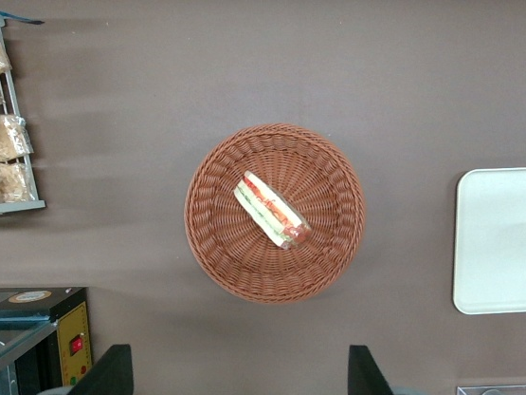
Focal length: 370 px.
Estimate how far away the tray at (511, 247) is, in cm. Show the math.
Real size ≈ 25.4 cm
Edge pixels: (511, 168), (511, 311)
Size in the image = 311 - 168 = 143 px
Distance from the camera = focal length · real size / size in the image = 370 · 25.4 / 143 = 65.7 cm
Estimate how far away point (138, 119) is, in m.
0.594
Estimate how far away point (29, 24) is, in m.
0.567
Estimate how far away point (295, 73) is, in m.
0.589
